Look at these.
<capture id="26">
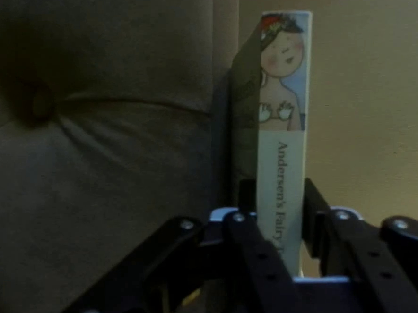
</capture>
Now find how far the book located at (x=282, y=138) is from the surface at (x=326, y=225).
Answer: 0.038m
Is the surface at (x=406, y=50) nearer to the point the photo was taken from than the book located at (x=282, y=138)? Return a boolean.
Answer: False
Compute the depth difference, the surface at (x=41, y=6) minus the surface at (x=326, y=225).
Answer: 0.048m
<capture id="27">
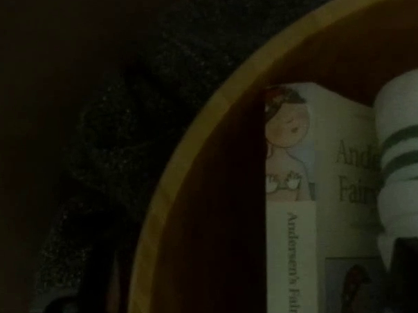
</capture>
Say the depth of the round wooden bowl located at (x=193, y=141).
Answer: 0.189m
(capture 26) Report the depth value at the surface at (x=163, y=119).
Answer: 0.180m
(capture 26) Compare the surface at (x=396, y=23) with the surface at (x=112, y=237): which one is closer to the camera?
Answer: The surface at (x=112, y=237)
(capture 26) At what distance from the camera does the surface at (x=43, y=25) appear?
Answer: 0.181m
